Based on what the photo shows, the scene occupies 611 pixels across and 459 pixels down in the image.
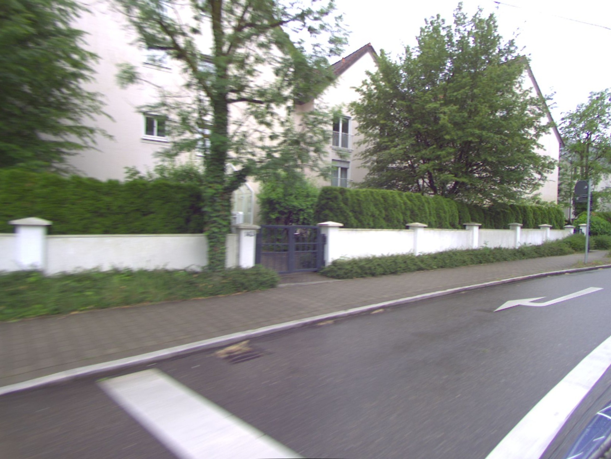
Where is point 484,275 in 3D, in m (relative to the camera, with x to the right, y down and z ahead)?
(4.96, 1.23, 10.51)

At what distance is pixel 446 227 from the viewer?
45.5 feet

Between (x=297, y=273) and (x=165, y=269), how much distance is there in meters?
3.43

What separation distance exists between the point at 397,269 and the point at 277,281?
400 cm

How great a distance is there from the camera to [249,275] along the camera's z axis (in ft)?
26.2

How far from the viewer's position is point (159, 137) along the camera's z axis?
1425 centimetres

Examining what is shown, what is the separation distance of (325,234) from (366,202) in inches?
84.9

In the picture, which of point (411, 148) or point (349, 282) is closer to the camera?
point (349, 282)

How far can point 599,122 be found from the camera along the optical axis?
32.9 meters

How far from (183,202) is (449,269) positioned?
8.17 meters

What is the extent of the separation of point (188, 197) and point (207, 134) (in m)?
1.54

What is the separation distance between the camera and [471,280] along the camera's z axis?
9.75 m

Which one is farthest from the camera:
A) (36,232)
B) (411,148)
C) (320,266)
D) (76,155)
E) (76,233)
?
(411,148)

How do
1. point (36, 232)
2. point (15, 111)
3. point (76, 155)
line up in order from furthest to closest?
point (76, 155) → point (15, 111) → point (36, 232)

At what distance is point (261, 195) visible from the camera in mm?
13546

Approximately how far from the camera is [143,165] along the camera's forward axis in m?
13.9

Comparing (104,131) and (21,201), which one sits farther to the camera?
(104,131)

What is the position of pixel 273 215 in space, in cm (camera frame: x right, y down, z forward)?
(-114, -48, 1343)

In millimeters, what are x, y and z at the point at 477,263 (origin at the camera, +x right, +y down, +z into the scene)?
(6024, 1137, 13257)

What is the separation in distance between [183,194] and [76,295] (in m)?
2.91

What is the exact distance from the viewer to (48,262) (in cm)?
654

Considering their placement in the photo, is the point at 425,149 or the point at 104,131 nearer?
the point at 104,131

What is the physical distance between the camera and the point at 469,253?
13755 millimetres
